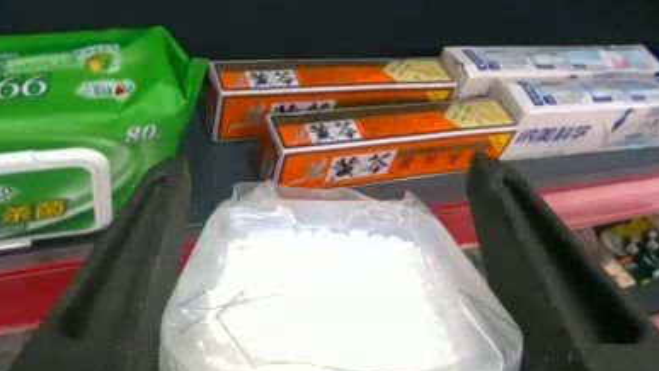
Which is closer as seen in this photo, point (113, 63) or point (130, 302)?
point (130, 302)

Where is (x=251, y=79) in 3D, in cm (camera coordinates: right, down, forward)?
(-5.4, -7.2, 38.0)

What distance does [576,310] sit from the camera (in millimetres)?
91

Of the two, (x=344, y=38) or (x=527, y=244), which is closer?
(x=527, y=244)

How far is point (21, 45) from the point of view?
268mm

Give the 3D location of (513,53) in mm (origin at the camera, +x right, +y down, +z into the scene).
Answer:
(147, -107, 472)

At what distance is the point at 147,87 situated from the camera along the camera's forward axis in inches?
10.41

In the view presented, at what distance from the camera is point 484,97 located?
434mm

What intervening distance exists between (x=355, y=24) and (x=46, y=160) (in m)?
0.38

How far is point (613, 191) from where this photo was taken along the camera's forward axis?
479 mm

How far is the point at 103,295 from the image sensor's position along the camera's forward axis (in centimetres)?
8.6

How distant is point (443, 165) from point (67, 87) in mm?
264

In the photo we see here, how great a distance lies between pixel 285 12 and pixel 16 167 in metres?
0.36

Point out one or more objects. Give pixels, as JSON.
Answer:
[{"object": "wrapped pack", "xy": [334, 332]}]

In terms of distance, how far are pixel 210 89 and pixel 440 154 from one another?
167mm

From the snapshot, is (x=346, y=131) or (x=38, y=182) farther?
(x=346, y=131)

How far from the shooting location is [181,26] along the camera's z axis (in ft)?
1.63

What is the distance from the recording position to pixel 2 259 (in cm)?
28.8
